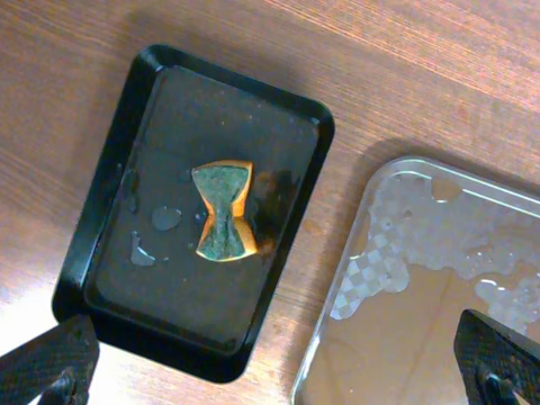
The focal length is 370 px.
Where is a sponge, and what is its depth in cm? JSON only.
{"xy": [222, 178], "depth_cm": 33.0}
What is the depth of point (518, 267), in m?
0.367
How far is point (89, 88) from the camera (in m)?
0.359
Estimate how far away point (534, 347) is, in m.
0.072
